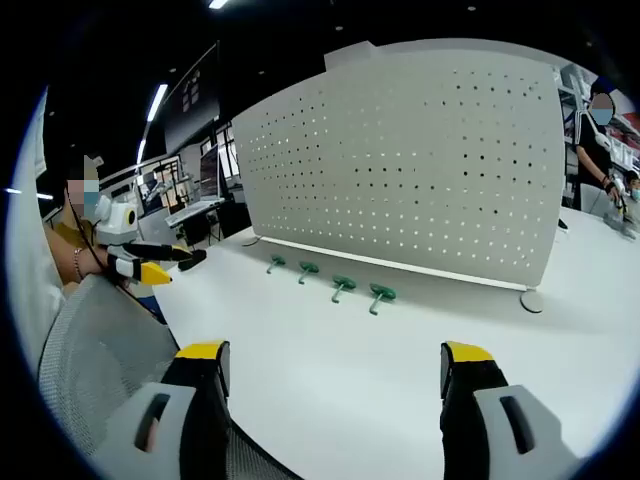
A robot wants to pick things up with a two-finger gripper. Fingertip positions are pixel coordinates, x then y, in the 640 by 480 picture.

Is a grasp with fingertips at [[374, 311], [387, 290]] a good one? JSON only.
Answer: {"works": true}

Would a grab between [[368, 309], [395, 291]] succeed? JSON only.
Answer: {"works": true}

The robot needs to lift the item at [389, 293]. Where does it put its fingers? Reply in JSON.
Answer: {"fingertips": [[361, 308], [399, 290]]}

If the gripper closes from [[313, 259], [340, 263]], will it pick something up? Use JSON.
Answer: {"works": false, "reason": "misses"}

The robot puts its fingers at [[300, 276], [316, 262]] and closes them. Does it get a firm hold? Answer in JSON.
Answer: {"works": true}

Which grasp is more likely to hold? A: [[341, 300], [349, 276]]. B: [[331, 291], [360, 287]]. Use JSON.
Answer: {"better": "A", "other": "slips"}

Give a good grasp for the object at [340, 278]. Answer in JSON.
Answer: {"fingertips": [[324, 280], [366, 288]]}

